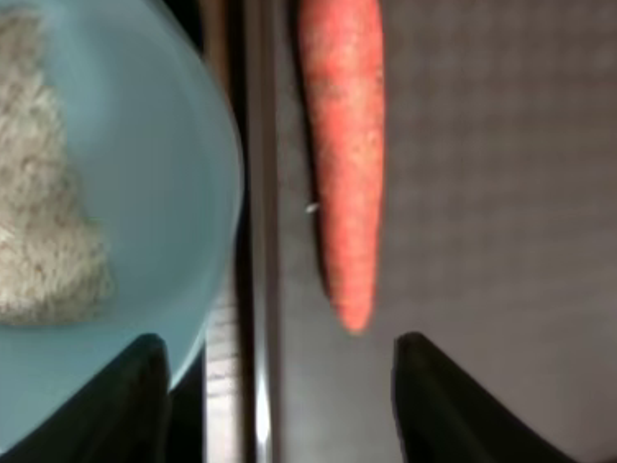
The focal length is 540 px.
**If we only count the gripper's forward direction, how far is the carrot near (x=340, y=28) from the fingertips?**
About 4.1 in.

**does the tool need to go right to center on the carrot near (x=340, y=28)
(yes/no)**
yes

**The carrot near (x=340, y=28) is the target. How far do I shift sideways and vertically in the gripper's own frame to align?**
0.8 in to the right and 1.5 in up.

